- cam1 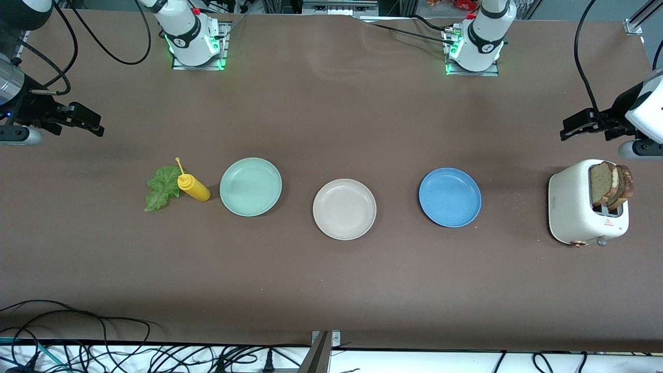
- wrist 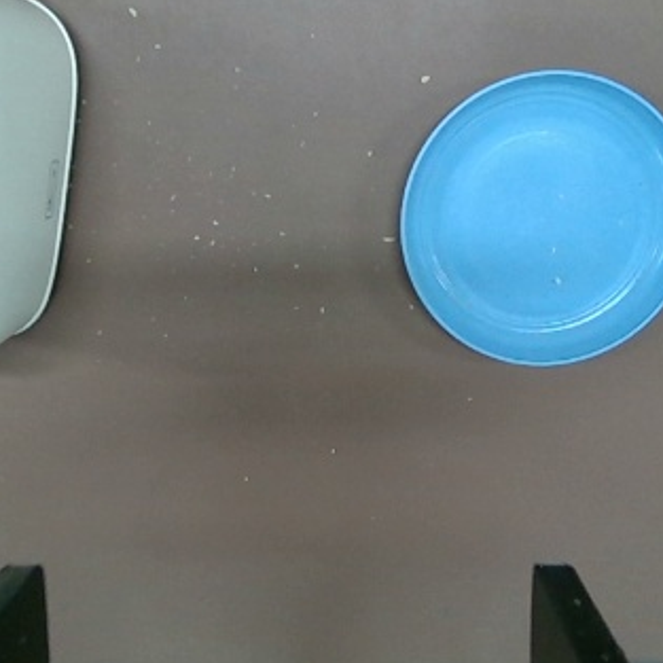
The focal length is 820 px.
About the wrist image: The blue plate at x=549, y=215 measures 200 millimetres across.
